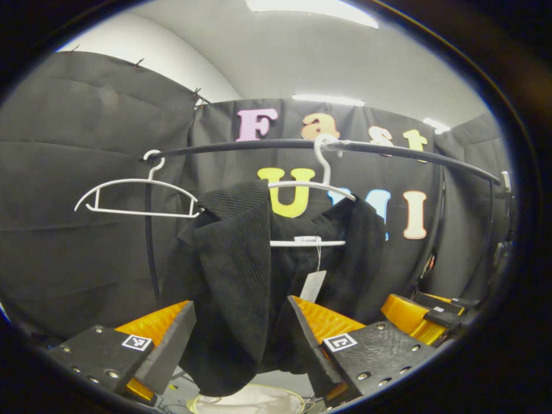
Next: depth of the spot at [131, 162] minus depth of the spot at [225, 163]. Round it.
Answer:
About -35 cm.
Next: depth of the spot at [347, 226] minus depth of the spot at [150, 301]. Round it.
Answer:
About -52 cm.
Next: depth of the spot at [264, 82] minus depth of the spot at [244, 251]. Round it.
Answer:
About 186 cm.
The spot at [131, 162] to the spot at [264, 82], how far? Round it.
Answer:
About 225 cm.
